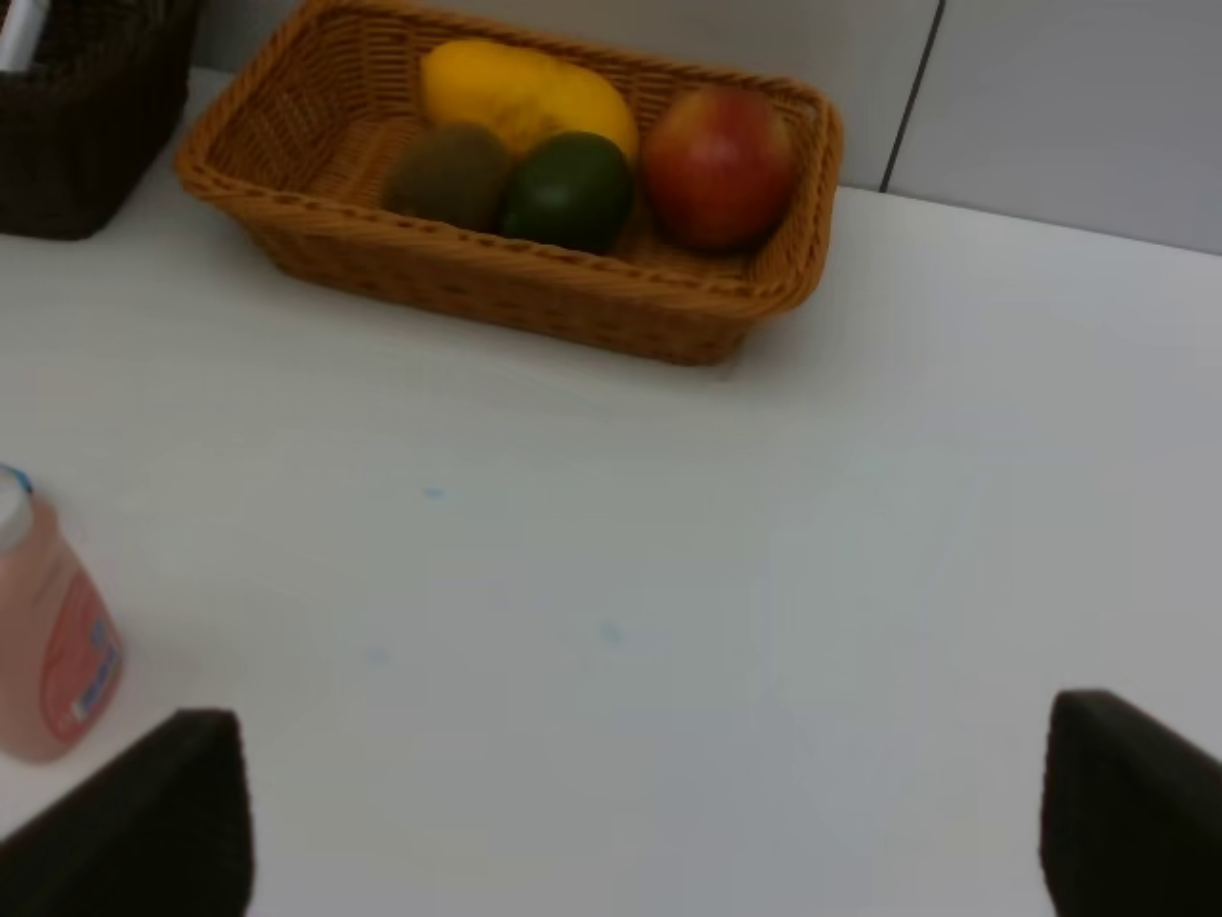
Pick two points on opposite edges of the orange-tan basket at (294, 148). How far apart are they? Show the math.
Physical size ≈ 30.0 cm
Edge pixels: (207, 113), (826, 240)
Size in the image = sqrt((826 - 207)^2 + (240 - 113)^2) = 632 px
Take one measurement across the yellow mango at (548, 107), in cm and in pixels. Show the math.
Physical size ≈ 11.6 cm
Edge pixels: (422, 81), (633, 125)
Size in the image = sqrt((633 - 422)^2 + (125 - 81)^2) = 216 px
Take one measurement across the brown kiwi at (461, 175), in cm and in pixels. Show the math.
Physical size ≈ 5.1 cm
Edge pixels: (402, 158), (503, 188)
Size in the image = sqrt((503 - 402)^2 + (188 - 158)^2) = 105 px
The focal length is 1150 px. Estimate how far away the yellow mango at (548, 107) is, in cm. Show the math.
Distance = focal length * physical size / size in the image = 1150 * 11.6 / 216 = 61.8 cm
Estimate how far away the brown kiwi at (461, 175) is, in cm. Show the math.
Distance = focal length * physical size / size in the image = 1150 * 5.1 / 105 = 55.9 cm
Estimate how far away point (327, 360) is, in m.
0.541
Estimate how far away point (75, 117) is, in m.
0.521
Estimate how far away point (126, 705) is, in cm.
41.1
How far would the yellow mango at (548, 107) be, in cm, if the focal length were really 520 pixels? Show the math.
Distance = focal length * physical size / size in the image = 520 * 11.6 / 216 = 27.9 cm
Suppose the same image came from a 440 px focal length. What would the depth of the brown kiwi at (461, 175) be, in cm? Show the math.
Distance = focal length * physical size / size in the image = 440 * 5.1 / 105 = 21.4 cm
